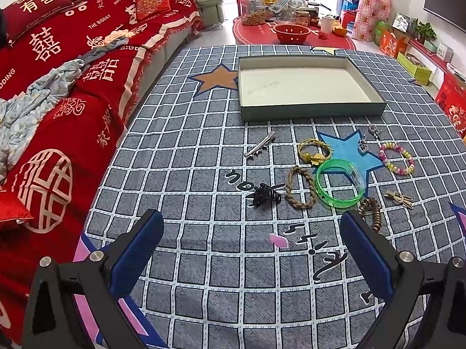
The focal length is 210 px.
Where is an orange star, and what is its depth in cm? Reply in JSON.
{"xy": [225, 78], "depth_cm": 47.6}
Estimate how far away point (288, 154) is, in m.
0.318
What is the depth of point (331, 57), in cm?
48.4
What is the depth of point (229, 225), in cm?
24.7
